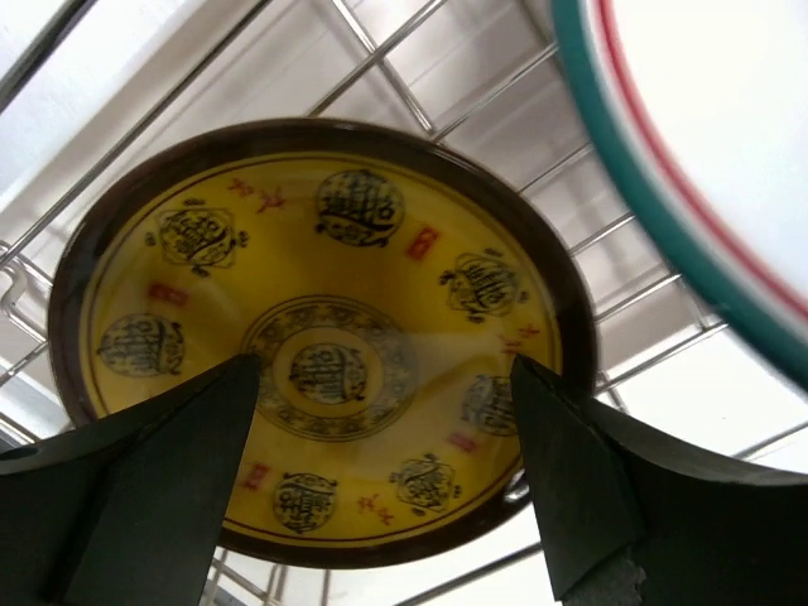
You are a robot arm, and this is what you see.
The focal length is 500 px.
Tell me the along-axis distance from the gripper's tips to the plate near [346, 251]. Roughly 10 millimetres.
